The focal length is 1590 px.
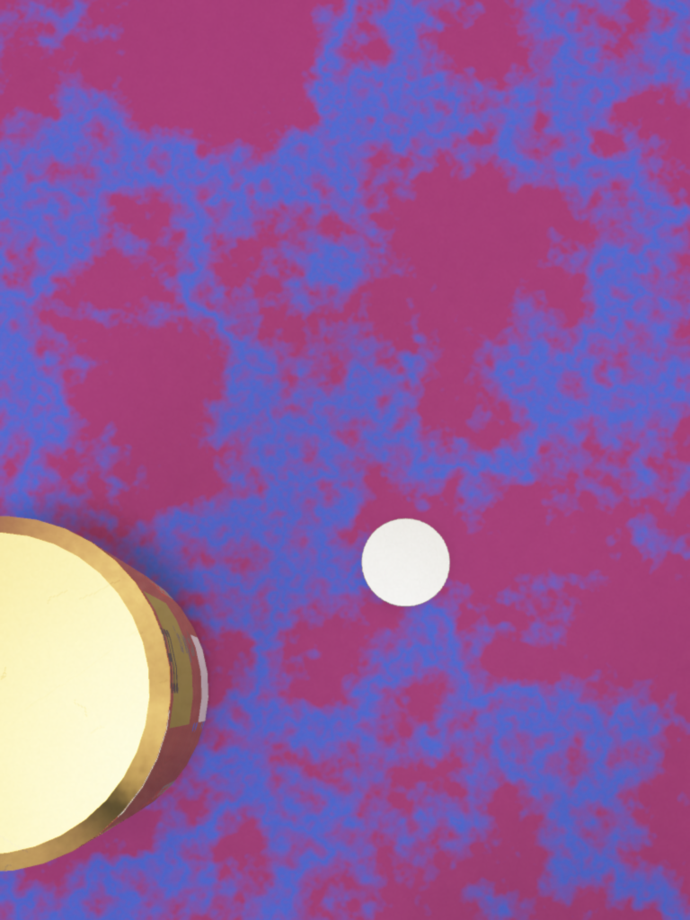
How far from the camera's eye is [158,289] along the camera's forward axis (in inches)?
17.95

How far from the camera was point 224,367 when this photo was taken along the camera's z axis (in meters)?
0.45

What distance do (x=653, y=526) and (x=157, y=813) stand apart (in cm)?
15.9

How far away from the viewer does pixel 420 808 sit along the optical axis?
1.429 feet

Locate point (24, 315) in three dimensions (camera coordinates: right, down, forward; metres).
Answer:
(-0.091, -0.041, 0.455)

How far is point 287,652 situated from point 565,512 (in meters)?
0.09

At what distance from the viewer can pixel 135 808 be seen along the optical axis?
0.36 meters

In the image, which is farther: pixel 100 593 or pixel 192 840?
pixel 192 840

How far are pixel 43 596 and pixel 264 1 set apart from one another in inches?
8.50

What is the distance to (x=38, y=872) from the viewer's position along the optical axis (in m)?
0.43

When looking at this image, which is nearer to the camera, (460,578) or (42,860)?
(42,860)

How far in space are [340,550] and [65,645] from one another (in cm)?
12.8

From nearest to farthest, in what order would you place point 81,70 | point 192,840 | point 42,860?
point 42,860 < point 192,840 < point 81,70

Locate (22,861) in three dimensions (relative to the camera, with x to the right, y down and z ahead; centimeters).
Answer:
(-6.6, 8.3, 32.8)

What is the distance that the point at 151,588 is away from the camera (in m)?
0.38

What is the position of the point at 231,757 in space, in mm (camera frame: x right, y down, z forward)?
(-31, 82, 437)

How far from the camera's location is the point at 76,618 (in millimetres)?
333

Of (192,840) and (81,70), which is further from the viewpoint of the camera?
(81,70)

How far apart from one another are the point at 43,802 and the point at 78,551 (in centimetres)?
5.2

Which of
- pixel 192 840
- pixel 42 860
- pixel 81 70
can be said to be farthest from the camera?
pixel 81 70

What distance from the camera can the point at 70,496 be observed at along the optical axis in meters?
0.45

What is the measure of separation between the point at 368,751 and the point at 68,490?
0.11 metres

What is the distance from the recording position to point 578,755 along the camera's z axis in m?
0.44
